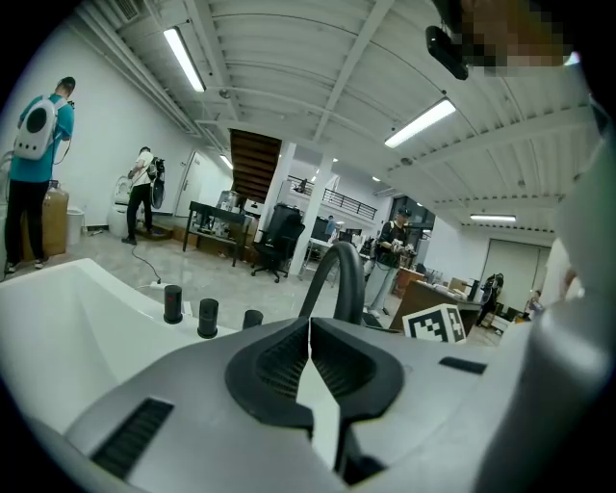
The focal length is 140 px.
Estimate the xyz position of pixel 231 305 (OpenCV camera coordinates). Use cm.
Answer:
(-75.8, 59.3, 129.6)

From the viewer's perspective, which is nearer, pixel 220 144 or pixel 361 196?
pixel 220 144

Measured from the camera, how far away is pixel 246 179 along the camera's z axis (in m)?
4.010

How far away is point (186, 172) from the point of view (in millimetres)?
3276

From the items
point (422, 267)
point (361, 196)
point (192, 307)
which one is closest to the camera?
point (192, 307)

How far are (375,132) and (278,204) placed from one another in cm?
237.2

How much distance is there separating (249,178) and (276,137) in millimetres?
1709

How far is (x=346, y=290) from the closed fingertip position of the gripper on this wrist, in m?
0.034

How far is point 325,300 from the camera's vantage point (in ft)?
6.994

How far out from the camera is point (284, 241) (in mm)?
2550

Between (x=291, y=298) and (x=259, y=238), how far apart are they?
1565mm

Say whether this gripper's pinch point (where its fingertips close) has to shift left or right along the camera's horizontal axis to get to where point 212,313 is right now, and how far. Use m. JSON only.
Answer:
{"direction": "left", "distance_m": 0.223}

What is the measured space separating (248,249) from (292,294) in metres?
1.322

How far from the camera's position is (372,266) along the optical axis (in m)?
2.057

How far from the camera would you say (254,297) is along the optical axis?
161.6cm

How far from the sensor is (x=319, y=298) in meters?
2.182

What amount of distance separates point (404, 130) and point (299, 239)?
97.20 inches

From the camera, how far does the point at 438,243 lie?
175.11 inches

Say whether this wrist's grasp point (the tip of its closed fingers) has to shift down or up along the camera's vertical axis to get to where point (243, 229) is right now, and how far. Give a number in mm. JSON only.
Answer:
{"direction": "up", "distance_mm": 370}

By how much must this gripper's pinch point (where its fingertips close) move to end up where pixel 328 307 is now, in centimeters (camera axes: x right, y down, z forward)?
(28.7, 80.9, 183.1)

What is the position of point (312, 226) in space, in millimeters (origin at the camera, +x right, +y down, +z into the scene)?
(92, -387, 2849)

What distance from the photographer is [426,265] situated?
15.522 feet

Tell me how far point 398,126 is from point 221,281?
346.2cm

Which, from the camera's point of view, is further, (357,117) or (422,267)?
(422,267)

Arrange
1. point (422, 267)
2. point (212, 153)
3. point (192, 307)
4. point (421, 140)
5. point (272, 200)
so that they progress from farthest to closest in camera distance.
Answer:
point (422, 267) → point (212, 153) → point (272, 200) → point (421, 140) → point (192, 307)

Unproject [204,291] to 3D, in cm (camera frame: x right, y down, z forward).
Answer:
(-110.5, 48.3, 133.6)
